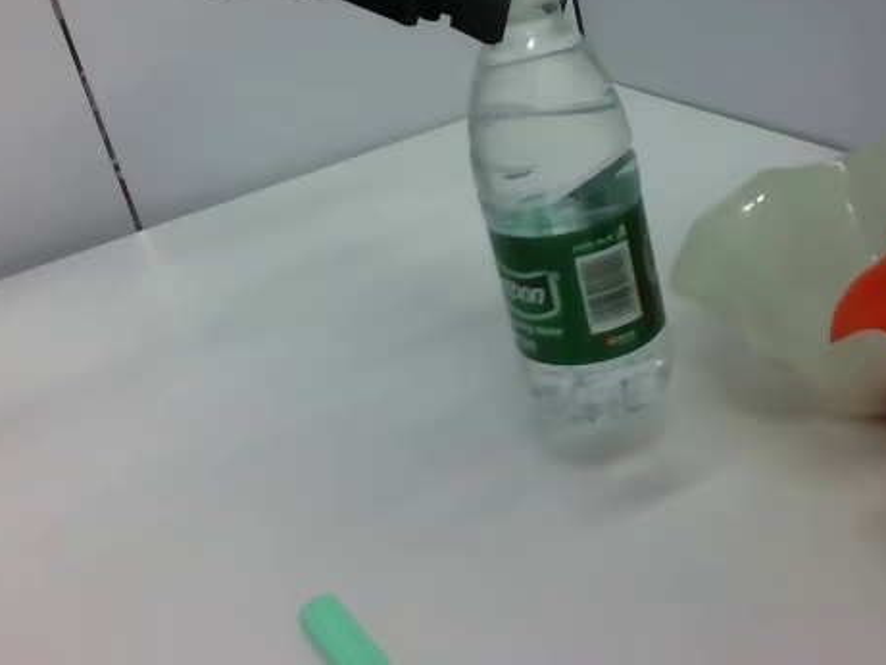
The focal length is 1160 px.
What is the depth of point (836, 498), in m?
0.431
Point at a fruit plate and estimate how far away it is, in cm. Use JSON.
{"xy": [777, 252], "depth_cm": 56.4}
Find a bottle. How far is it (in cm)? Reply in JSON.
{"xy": [554, 166], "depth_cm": 42.6}
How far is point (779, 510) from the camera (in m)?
0.432
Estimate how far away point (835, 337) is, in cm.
47.1
